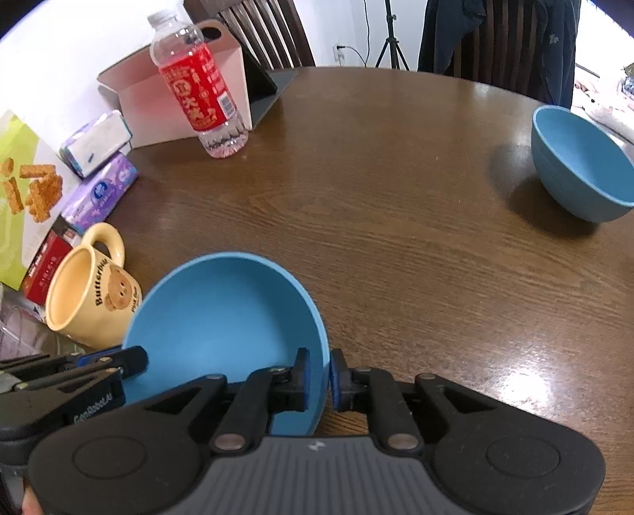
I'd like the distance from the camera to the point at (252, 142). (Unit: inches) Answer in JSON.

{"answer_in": 14.3}

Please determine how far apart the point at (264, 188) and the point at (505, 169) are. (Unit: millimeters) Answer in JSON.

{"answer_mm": 279}

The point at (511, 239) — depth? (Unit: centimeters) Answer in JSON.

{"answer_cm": 23.2}

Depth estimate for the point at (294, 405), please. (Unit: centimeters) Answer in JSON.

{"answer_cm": 9.3}

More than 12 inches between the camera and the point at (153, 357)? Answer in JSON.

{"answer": false}

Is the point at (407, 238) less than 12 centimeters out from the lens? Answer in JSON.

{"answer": false}

